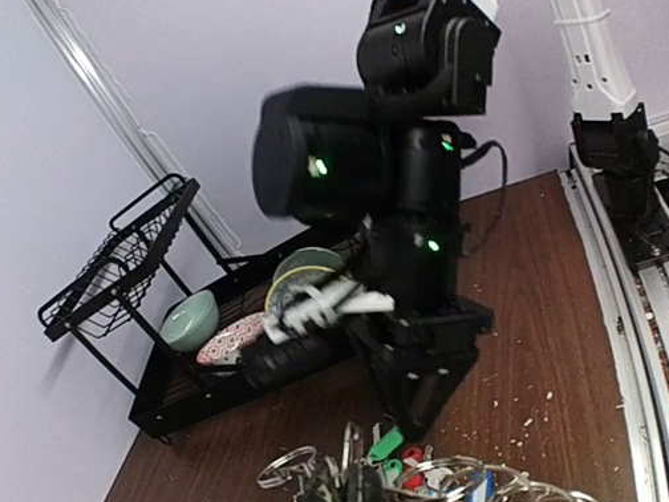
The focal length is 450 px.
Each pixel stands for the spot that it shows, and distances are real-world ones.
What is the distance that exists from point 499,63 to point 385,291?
46.9cm

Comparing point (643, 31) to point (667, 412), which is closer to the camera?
point (667, 412)

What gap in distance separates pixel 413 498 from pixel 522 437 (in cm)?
11.1

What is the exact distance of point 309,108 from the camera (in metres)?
0.214

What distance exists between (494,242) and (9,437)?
739 millimetres

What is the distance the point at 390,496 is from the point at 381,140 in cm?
31.4

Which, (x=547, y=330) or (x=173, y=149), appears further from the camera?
(x=173, y=149)

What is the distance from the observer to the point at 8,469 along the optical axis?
46.2 cm

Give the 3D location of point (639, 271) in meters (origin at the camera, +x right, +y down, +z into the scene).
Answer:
(0.328, 0.022, 0.405)

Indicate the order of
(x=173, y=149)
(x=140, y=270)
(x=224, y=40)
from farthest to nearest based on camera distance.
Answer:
(x=173, y=149), (x=224, y=40), (x=140, y=270)

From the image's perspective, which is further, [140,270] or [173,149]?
[173,149]

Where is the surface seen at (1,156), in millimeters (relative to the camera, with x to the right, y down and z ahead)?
(-550, -158, 588)

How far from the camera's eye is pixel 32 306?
1.906 ft

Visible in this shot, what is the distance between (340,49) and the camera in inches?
25.69

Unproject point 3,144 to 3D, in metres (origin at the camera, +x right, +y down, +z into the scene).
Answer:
(-0.555, -0.179, 0.593)

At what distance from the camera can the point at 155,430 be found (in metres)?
0.581

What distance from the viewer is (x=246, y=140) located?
0.801m

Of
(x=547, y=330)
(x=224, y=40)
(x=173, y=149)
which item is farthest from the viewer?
(x=173, y=149)

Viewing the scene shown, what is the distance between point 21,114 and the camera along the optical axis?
631 millimetres

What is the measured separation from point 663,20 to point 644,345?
1.614 ft

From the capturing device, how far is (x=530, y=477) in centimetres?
31.4

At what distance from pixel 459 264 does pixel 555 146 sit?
0.821 ft

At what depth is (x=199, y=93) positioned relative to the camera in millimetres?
760
